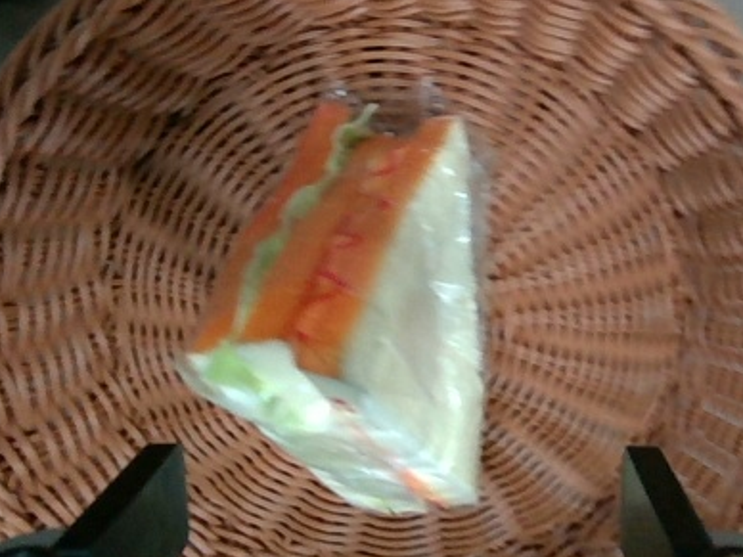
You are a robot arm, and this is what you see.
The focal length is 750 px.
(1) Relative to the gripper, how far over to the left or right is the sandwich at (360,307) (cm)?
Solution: 1.1cm to the left.
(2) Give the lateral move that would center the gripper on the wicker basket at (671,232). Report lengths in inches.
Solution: Roughly 3.5in to the right for the wicker basket at (671,232).
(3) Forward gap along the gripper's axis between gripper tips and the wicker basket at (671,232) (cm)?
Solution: 11.6cm or so.
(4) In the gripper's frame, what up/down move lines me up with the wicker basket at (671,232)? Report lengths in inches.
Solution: The TCP, moving up or down in gripper coordinates to center on the wicker basket at (671,232), needs to go 1.1in up.
